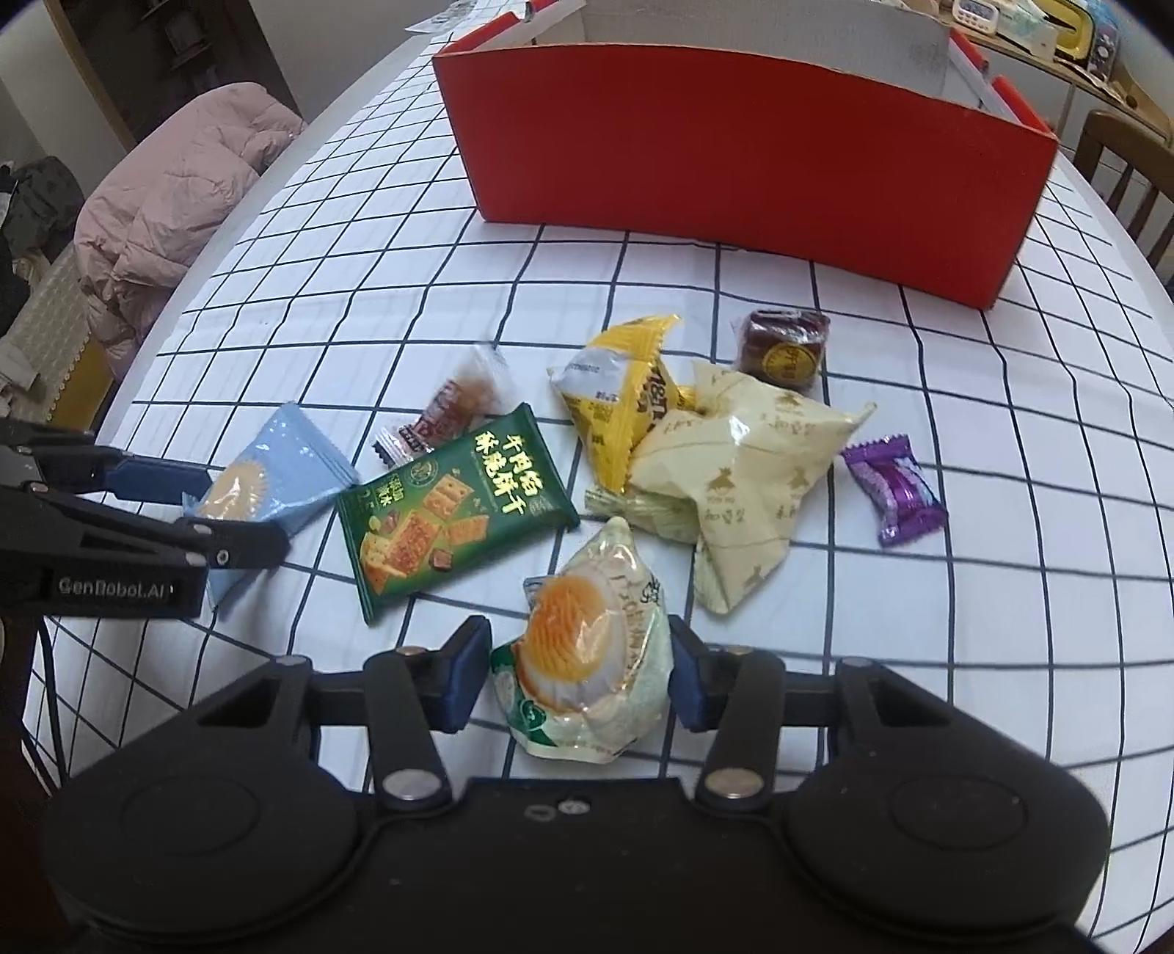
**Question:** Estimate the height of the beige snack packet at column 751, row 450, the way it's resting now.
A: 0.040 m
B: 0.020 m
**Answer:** A: 0.040 m

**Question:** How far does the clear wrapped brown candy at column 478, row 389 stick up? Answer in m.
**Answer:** 0.019 m

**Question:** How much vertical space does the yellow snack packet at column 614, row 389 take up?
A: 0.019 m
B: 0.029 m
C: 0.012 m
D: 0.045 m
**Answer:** D: 0.045 m

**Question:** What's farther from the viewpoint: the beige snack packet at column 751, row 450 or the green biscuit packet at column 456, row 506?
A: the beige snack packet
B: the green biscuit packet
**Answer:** B: the green biscuit packet

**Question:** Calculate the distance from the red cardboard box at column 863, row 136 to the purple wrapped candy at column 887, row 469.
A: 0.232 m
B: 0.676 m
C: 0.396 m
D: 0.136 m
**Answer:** D: 0.136 m

